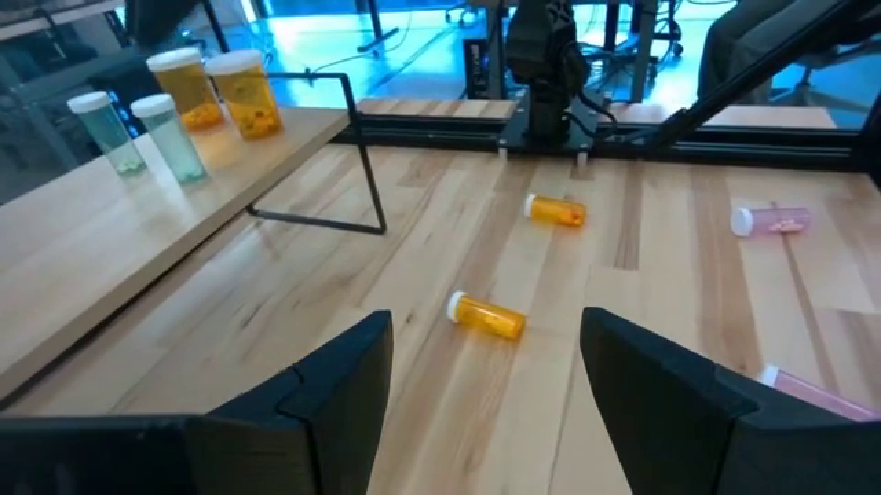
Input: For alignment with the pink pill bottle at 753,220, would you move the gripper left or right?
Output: right
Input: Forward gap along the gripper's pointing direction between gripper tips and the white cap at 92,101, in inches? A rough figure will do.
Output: 10 in
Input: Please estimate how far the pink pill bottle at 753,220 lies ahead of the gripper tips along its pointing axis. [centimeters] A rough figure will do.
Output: 32 cm
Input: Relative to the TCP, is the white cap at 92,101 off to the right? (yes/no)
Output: no
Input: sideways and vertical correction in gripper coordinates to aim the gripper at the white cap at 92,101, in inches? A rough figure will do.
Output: 11 in left; 2 in up
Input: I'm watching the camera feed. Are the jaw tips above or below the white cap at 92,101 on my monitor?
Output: below
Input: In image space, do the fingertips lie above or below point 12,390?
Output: above
